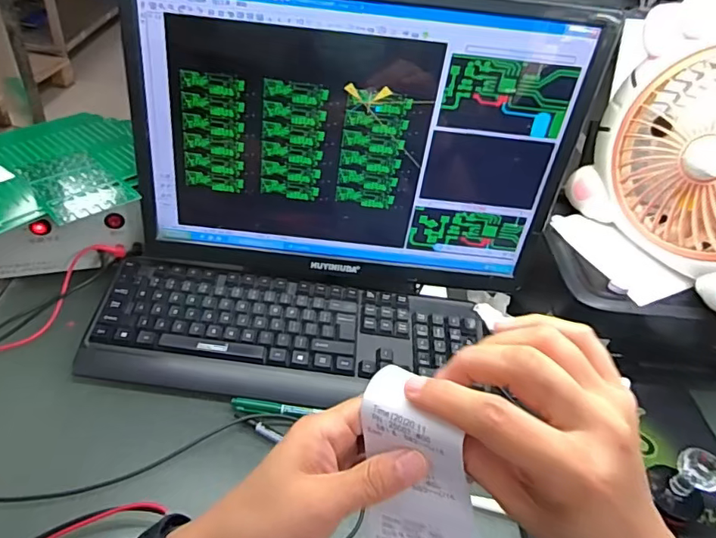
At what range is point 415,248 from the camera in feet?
1.915

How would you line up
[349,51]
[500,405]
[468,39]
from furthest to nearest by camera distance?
[349,51]
[468,39]
[500,405]

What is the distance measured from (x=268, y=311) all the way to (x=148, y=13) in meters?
0.314

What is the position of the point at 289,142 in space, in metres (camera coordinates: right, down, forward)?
(-0.071, -0.127, 0.515)

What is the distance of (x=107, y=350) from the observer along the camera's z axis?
1.666ft

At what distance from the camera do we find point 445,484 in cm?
25.7

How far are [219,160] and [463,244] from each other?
0.282 meters

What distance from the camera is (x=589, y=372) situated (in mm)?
237

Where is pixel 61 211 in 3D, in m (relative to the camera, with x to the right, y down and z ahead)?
(-0.305, -0.058, 0.498)

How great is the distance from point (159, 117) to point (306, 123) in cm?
14.8

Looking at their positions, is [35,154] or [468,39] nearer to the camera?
[468,39]

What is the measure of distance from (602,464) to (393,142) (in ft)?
1.238

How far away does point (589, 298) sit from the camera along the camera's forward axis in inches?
21.61

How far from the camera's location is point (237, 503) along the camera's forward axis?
24.2cm

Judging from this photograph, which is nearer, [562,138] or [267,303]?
[562,138]

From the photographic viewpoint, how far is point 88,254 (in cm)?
59.5

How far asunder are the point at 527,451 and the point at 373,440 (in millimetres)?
82

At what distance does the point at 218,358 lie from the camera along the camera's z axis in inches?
20.42

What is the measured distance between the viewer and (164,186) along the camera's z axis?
53.8 cm

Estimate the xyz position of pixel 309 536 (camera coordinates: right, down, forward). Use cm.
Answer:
(-2.3, 12.6, 23.4)

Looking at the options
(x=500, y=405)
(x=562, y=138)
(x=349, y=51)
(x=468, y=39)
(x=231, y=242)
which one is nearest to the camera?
(x=500, y=405)

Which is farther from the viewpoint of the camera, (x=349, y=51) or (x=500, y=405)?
(x=349, y=51)

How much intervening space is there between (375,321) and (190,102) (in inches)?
12.05
